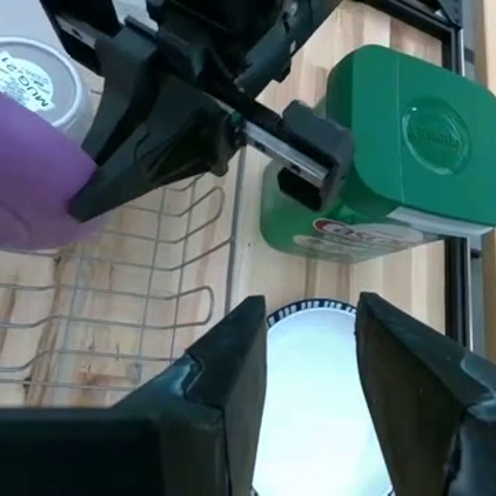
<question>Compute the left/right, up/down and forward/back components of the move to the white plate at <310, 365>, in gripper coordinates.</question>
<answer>Right 3.4 centimetres / down 22.1 centimetres / forward 29.5 centimetres</answer>
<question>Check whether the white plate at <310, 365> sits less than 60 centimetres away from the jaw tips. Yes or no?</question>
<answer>Yes</answer>
